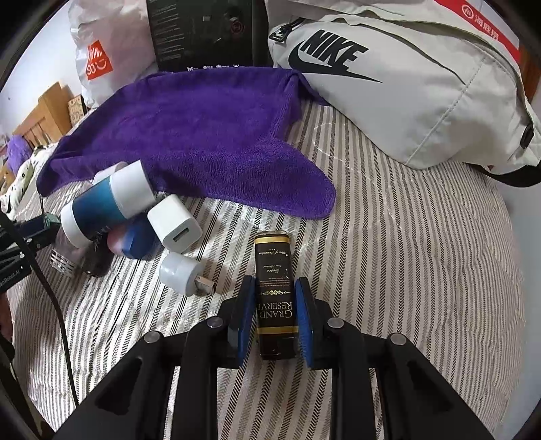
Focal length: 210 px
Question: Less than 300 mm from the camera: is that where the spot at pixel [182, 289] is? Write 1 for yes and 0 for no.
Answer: 1

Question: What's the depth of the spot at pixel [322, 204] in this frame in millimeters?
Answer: 144

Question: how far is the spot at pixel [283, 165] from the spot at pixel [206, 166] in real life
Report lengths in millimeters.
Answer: 53

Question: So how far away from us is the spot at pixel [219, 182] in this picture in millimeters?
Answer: 142

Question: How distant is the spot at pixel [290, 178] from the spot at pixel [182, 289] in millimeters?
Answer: 96

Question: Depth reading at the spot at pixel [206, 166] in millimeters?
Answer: 132

